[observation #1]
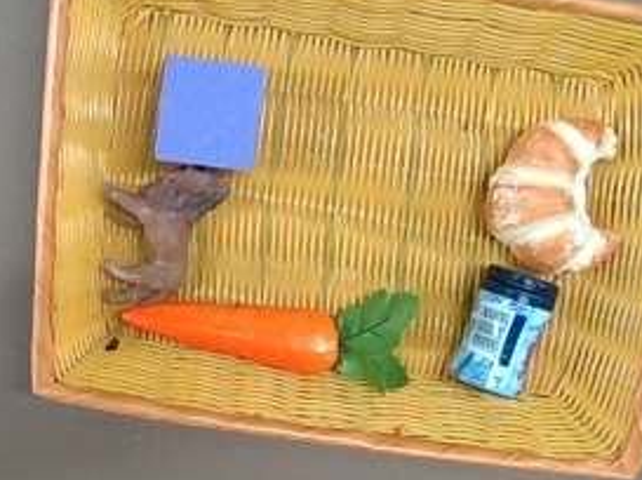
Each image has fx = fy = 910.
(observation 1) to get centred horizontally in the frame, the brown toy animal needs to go right.
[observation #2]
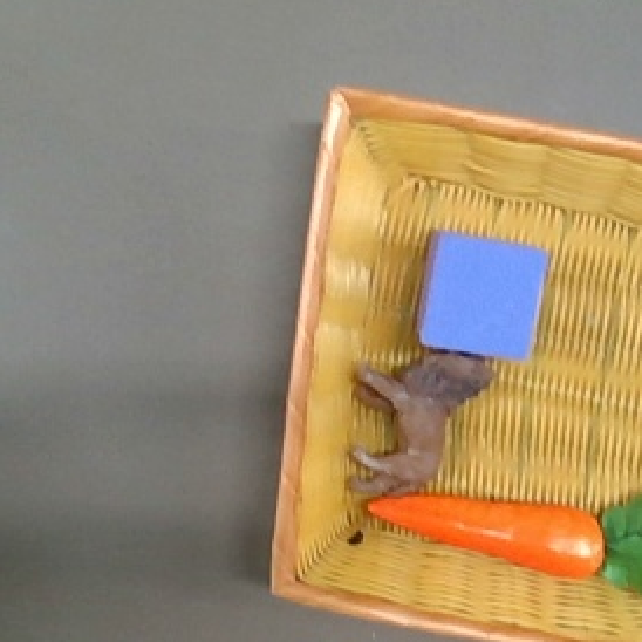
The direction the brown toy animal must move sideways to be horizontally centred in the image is left.
